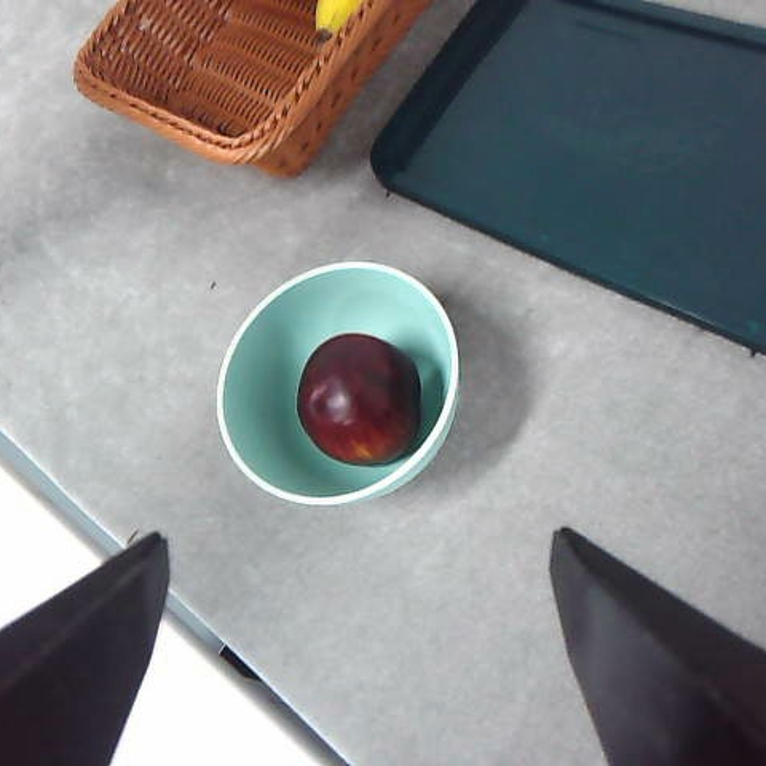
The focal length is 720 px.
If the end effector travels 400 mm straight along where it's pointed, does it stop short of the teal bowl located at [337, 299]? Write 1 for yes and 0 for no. 0
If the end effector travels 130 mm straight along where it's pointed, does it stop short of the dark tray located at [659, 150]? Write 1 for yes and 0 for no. 1
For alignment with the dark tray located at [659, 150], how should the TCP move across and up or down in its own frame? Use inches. Move the gripper 6 in right and 2 in up.
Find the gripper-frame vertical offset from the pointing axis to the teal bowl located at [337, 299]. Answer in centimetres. It's 2 cm down in the gripper's frame.
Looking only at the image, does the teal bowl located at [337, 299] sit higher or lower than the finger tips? The teal bowl located at [337, 299] is higher in the image.
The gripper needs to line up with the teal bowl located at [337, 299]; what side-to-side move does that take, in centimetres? 1 cm left.
